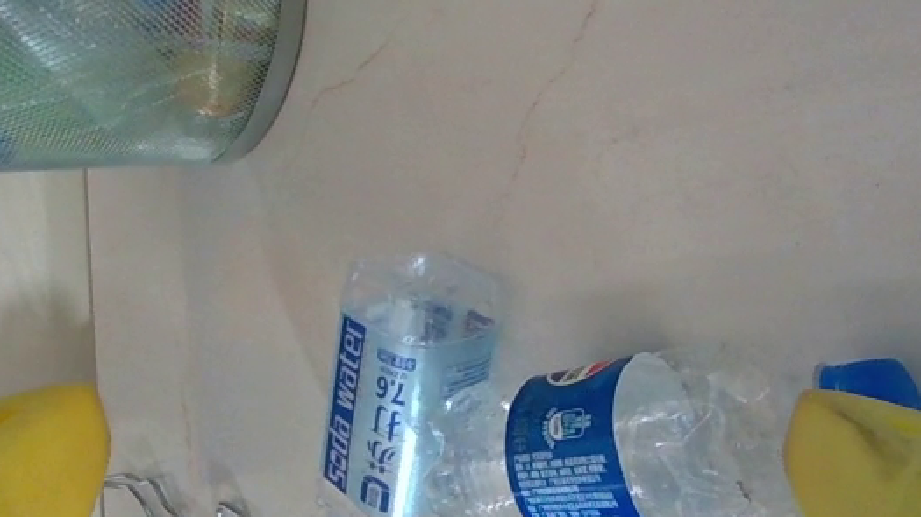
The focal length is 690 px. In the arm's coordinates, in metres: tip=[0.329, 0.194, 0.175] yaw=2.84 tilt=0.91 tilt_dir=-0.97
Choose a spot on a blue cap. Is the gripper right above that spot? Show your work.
Blue cap: at (886, 381)
Going straight down, the gripper lands at: (826, 304)
Gap right in the image ≈ 0.022 m
Gap up in the image ≈ -0.015 m
Image right, in the arm's axes = (cos(yaw), sin(yaw)) = (cos(2.84), sin(2.84)) = (-0.955, 0.297)
Image up, in the arm's axes = (-sin(yaw), cos(yaw)) = (-0.297, -0.955)
Move = gap right × image right + gap up × image up = 0.022 × (-0.955, 0.297) + (-0.015) × (-0.297, -0.955) = (-0.017, 0.021) m
Goal = tip + move = (0.329, 0.194) + (-0.017, 0.021) = (0.312, 0.215) m
Length of the move = √((-0.017)² + 0.021²) = 0.027 m
Lined up (within 0.02 m)? 0.027 ≥ 0.02, so no
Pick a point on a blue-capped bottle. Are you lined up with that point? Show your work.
Blue-capped bottle: at (418, 323)
Going straight down, the gripper lands at: (826, 304)
Gap right in the image ≈ -0.123 m
Gap up in the image ≈ -0.015 m
Image right, in the arm's axes = (cos(yaw), sin(yaw)) = (cos(2.84), sin(2.84)) = (-0.955, 0.297)
Image up, in the arm's axes = (-sin(yaw), cos(yaw)) = (-0.297, -0.955)
Move = gap right × image right + gap up × image up = -0.123 × (-0.955, 0.297) + (-0.015) × (-0.297, -0.955) = (0.122, -0.022) m
Goal = tip + move = (0.329, 0.194) + (0.122, -0.022) = (0.451, 0.172) m
Length of the move = √(0.122² + (-0.022)²) = 0.124 m
Lined up (within 0.02 m)? 0.124 ≥ 0.02, so no
